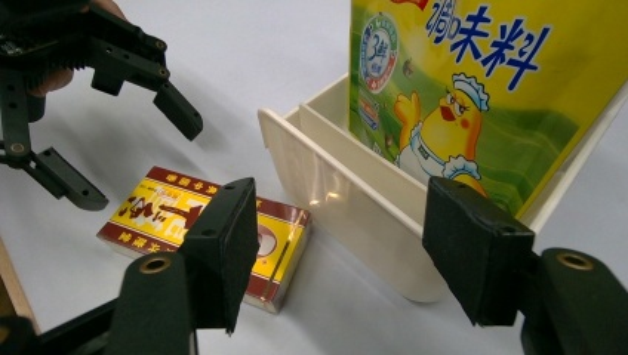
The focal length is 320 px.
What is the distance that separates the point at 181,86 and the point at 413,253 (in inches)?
11.12

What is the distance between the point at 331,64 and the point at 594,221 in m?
0.25

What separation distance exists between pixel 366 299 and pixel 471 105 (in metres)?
0.12

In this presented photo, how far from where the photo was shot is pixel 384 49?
6.96 inches

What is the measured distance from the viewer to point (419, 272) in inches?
5.61

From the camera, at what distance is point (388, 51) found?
17.3cm

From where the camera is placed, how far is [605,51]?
0.280ft

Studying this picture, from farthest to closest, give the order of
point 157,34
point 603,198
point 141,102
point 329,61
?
point 157,34 → point 329,61 → point 141,102 → point 603,198

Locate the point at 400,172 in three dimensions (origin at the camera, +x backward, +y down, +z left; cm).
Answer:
(-16.4, -0.3, -4.4)

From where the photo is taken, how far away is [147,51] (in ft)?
0.73

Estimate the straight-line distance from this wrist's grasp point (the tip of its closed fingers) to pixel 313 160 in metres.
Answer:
0.04

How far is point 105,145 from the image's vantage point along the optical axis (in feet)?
0.90

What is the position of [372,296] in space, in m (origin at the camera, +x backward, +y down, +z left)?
(-0.189, 0.070, -0.035)

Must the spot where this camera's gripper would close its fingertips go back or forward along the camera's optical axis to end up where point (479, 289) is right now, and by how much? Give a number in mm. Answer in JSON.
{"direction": "back", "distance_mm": 41}

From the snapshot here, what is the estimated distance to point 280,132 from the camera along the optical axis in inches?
6.07

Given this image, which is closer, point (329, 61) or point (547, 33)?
point (547, 33)

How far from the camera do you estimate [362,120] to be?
0.22 m

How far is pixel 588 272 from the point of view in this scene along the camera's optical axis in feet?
0.20

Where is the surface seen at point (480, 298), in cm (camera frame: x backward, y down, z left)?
(-7.1, 2.7, -3.7)

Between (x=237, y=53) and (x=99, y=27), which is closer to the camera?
(x=99, y=27)

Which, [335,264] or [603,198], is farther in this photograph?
[603,198]

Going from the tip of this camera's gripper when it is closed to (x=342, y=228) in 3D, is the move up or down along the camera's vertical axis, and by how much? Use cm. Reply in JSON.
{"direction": "down", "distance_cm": 2.2}

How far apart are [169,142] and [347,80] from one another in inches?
6.19

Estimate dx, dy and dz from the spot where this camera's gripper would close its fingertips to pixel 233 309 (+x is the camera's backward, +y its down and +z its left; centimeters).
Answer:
(3.9, 2.4, 2.7)

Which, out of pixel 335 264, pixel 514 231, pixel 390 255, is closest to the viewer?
pixel 514 231

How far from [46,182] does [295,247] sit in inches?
5.48

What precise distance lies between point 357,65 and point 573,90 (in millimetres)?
135
